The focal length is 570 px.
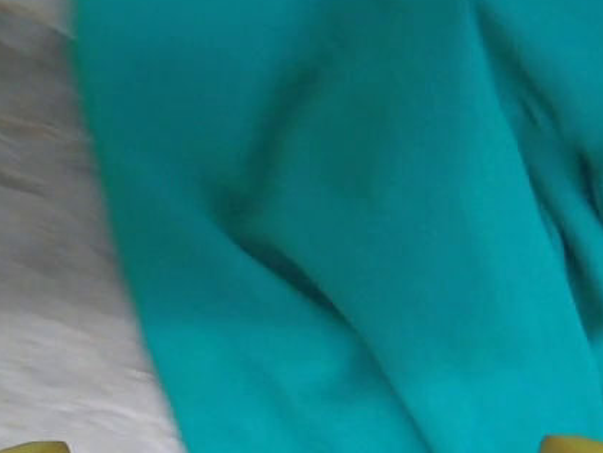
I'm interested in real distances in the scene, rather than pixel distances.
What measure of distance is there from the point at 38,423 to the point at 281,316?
0.264 ft

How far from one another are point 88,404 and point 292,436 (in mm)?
65

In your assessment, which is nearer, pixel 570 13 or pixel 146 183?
pixel 146 183

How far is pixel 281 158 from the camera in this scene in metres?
0.182

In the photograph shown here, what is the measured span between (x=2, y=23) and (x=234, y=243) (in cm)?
9.6

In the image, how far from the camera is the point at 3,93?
0.170 meters

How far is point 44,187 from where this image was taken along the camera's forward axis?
0.562 ft

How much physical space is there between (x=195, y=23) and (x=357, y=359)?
0.393ft

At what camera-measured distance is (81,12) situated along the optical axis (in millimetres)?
176

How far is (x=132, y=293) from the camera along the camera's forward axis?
174mm

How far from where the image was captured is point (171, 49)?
0.181 m

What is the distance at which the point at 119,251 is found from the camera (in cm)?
17.4

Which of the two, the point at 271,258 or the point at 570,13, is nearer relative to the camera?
the point at 271,258

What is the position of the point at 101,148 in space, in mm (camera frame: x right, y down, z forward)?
(-61, -24, 175)

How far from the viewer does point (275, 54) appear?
188 millimetres

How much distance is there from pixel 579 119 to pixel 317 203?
10.4cm

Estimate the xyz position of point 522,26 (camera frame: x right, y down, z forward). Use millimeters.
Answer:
(76, -68, 199)

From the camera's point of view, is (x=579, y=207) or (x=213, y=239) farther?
(x=579, y=207)

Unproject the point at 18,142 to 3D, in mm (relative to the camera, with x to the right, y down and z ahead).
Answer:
(-85, -25, 170)

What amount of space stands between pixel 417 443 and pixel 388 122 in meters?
0.105

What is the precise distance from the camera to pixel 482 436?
6.95 inches
